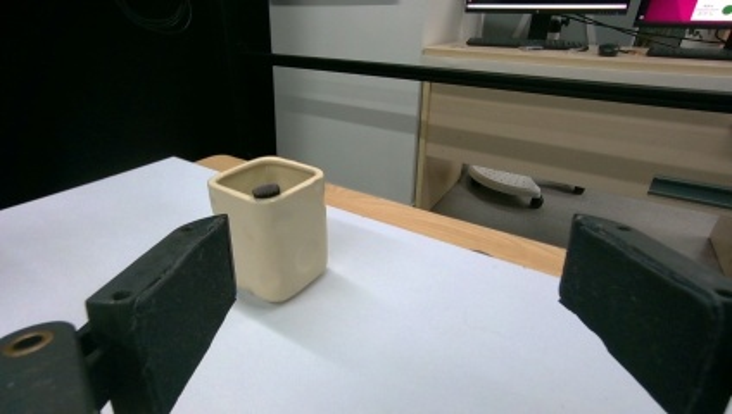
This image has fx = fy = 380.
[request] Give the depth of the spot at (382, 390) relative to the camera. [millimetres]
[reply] ~261 mm.
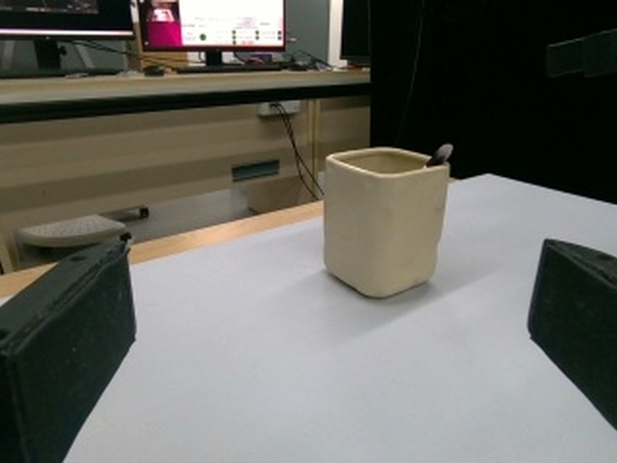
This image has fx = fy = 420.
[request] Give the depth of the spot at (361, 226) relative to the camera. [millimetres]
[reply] ~325 mm.
